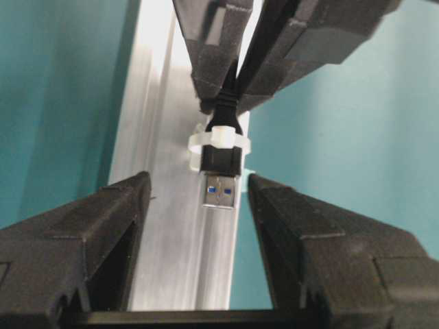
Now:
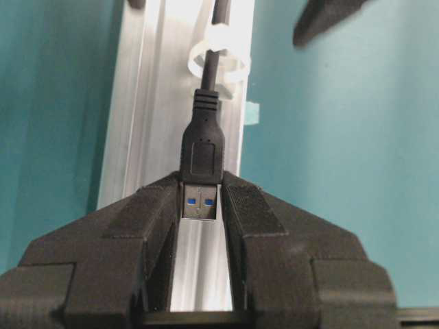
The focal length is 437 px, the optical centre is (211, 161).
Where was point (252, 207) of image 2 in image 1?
on the gripper
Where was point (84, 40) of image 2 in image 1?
[80, 100]
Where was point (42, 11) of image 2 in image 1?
[39, 70]
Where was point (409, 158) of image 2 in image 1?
[403, 227]
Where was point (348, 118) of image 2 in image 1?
[342, 185]
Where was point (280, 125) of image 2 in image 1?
hidden
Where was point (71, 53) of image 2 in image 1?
[67, 112]
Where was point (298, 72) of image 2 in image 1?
[293, 138]
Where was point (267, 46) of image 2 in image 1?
[263, 110]
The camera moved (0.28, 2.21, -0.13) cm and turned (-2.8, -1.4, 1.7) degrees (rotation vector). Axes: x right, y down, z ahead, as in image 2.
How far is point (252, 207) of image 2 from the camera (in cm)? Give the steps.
Match in image 1: it moves with the camera, so can't triangulate
Depth by eye ~ 10.8 cm
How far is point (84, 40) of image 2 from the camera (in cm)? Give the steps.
Match in image 1: (80, 100)
Lens distortion: small
With the camera's turn undone = (80, 100) rotated by (2.8, 1.4, -1.7) degrees = (89, 82)
Shift in y = 82 - 40 = 42 px
Pixels from centre = 82 - 161 = -79 px
Depth = (focal length * move down - pixels from centre * move ahead) / shift = (437 * 2.21 - (-79) * (-0.13)) / 42 = (965.77 - 10.27) / 42 = 955.5 / 42 = 22.8 cm
